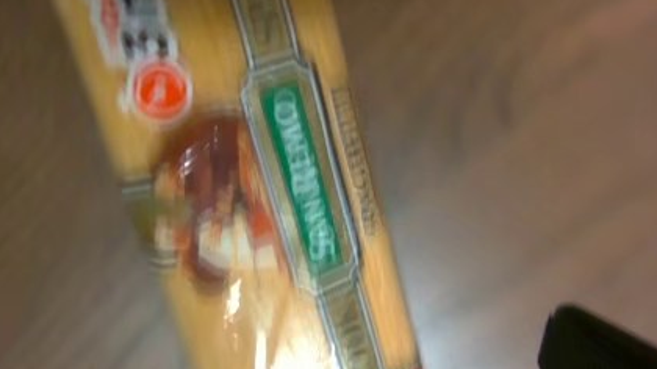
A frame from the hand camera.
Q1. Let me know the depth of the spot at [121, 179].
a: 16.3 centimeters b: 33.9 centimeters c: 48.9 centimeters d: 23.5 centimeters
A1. a

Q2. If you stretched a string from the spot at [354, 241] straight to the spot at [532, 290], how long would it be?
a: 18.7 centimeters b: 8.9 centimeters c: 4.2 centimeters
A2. b

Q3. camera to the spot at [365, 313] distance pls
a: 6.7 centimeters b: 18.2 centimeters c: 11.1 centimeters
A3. b

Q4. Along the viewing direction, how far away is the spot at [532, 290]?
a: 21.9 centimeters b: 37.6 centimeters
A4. a

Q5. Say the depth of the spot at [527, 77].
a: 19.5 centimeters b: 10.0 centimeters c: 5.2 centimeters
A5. a

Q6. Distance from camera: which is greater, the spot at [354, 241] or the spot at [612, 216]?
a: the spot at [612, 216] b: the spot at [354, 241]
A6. a

